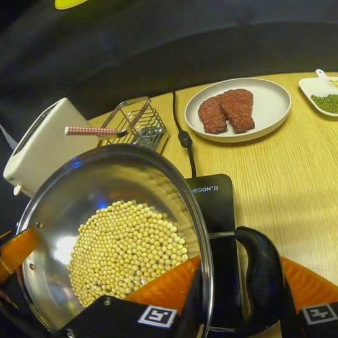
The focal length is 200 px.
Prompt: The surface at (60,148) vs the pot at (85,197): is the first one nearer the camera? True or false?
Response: false

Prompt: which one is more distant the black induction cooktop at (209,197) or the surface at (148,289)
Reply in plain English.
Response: Of the black induction cooktop at (209,197) and the surface at (148,289), the one farther from the camera is the black induction cooktop at (209,197).

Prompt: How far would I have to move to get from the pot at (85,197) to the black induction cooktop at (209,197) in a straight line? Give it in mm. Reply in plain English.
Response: The real-world distance between the pot at (85,197) and the black induction cooktop at (209,197) is approximately 161 mm.

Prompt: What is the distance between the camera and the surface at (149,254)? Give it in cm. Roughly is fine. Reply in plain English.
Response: The range from the camera to the surface at (149,254) is 19 cm.

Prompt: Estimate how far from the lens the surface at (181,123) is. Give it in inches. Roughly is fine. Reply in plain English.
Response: The surface at (181,123) has a depth from the camera of 17 in.

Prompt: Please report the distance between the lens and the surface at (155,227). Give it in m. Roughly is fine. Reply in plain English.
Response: The surface at (155,227) has a depth from the camera of 0.20 m.

